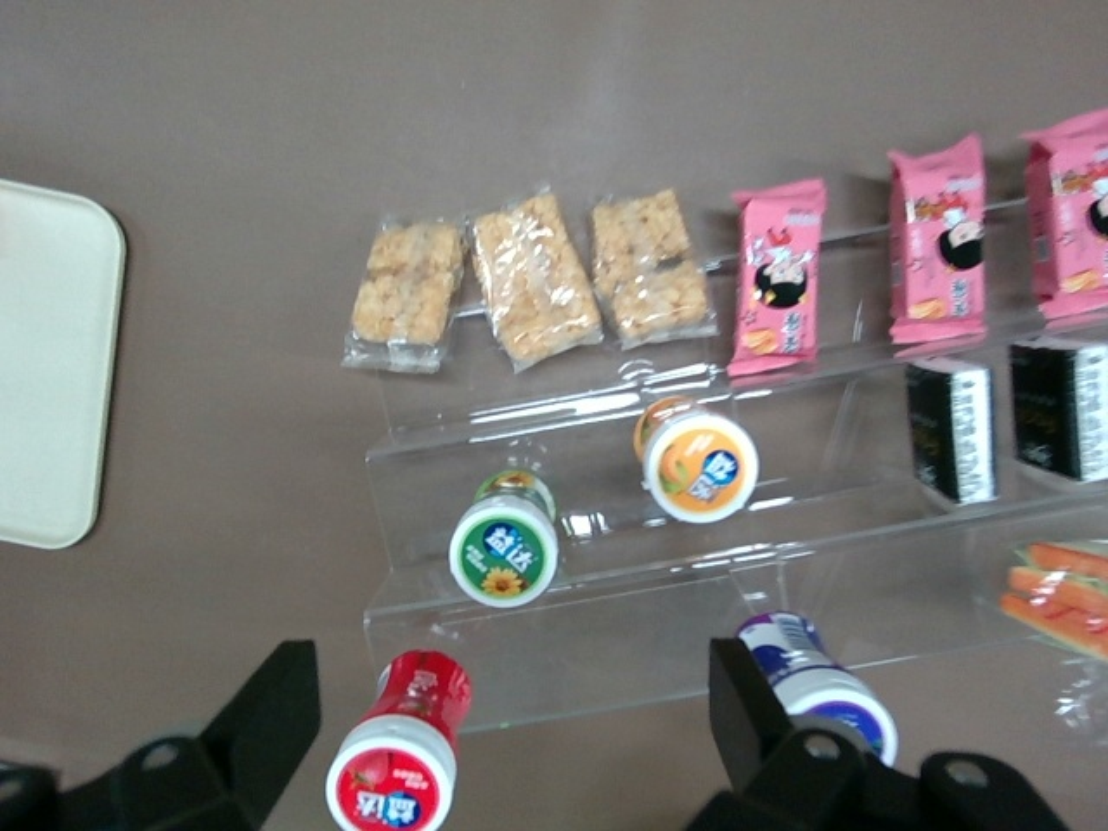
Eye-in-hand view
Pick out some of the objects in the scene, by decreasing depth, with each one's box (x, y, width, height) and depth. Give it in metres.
clear acrylic display stand: [365, 203, 743, 528], 0.508 m
white tray: [0, 180, 125, 369], 0.482 m
pink snack bag: [727, 178, 99, 199], 0.411 m
pink snack bag: [888, 133, 97, 210], 0.411 m
pink snack bag: [1025, 109, 83, 210], 0.406 m
packaged sandwich: [1001, 540, 107, 120], 0.333 m

